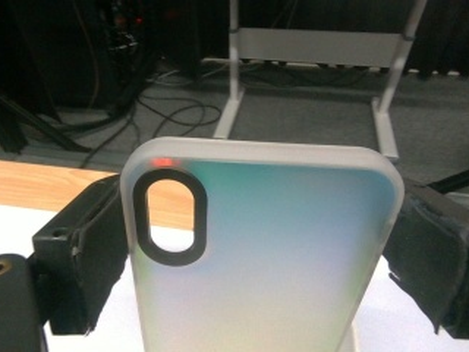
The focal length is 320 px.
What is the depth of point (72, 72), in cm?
145.6
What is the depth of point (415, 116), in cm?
160.3
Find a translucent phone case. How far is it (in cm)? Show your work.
Location: (258, 291)
Edge pixels: (129, 244), (384, 244)
Size in the image = 384 − 129 = 255 px
Actual size ≈ 6.5 cm
Depth = focal length × actual size / size in the image = 320 × 6.5 / 255 = 8.2 cm
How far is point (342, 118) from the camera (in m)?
1.619
